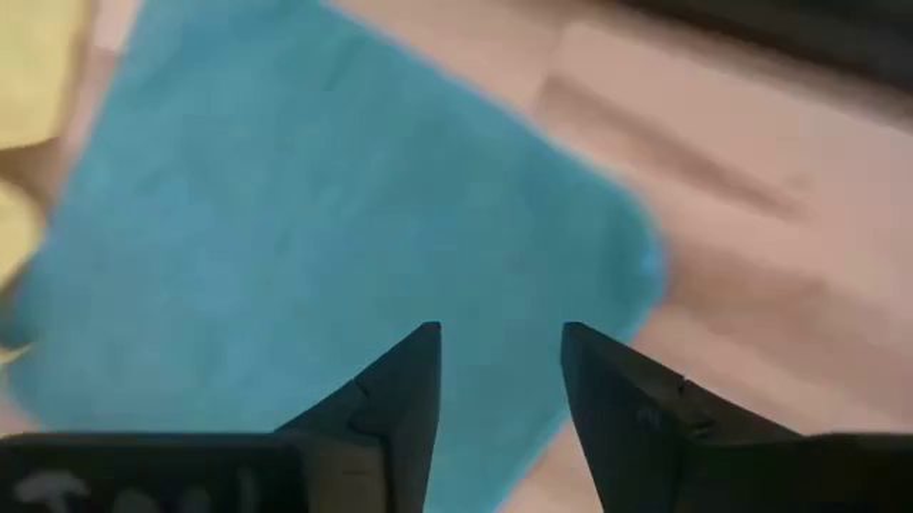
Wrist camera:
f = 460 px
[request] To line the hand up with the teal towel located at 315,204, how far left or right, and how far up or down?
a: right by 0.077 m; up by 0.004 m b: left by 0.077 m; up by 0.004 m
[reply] b: left by 0.077 m; up by 0.004 m
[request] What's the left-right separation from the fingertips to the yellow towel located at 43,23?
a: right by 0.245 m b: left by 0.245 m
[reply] b: left by 0.245 m
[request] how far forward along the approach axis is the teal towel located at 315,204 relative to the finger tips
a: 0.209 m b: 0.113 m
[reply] b: 0.113 m
